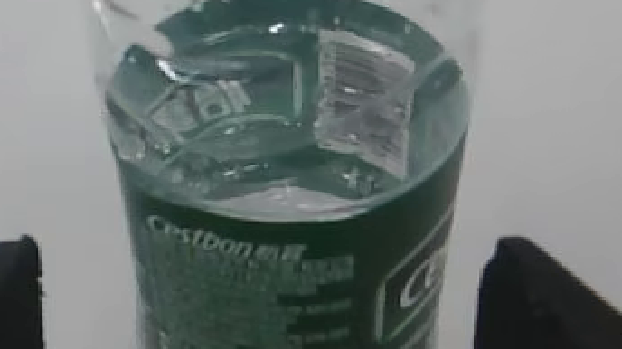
The off-center distance of the bottle at (286, 228) from the gripper centerline is 0.5 centimetres to the right.
Viewed through the wrist-mounted camera, the bottle at (286, 228) is displaced vertically from the gripper's boresight by 0.4 centimetres up.
